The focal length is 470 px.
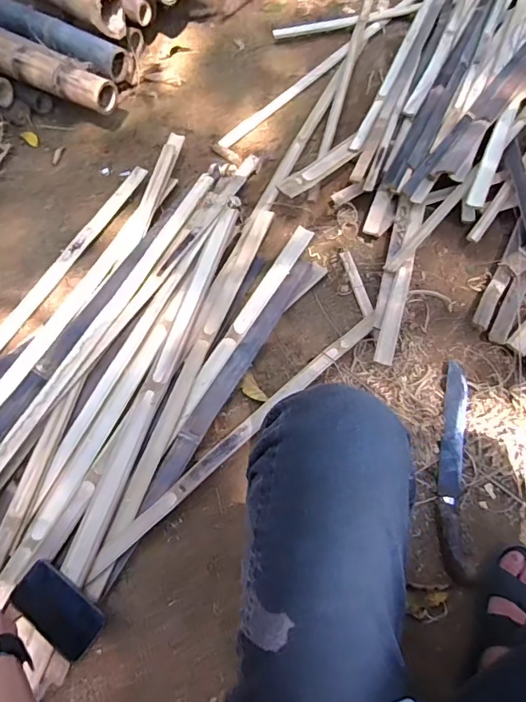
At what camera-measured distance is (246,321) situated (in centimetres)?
89.3

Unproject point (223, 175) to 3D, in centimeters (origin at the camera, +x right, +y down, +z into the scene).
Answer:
(-8.5, -37.8, 101.6)

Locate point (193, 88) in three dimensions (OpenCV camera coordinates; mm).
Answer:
(-178, -668, 1199)

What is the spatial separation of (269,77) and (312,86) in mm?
114

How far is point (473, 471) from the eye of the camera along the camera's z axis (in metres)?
0.803

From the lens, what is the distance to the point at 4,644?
52.8cm

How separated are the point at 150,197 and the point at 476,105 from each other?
759 millimetres

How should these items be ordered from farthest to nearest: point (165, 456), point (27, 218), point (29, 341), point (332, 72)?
point (332, 72) → point (27, 218) → point (29, 341) → point (165, 456)

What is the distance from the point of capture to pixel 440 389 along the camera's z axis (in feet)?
2.793

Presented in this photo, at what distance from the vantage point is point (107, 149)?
1130 mm

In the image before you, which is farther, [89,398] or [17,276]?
[17,276]

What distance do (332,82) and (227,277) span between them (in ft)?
2.091

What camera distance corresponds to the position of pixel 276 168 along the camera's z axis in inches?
42.85

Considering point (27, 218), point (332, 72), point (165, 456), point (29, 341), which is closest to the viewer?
point (165, 456)

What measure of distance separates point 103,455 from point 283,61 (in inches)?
42.11

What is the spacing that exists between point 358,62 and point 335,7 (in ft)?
0.786

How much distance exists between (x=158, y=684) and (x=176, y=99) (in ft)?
4.060

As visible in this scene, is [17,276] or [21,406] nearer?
[21,406]

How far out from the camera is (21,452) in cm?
79.6

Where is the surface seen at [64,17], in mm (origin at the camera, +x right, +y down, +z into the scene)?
(-495, -832, 1176)

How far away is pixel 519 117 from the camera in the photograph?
1.035m

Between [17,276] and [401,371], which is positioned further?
[17,276]

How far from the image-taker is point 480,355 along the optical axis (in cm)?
87.8
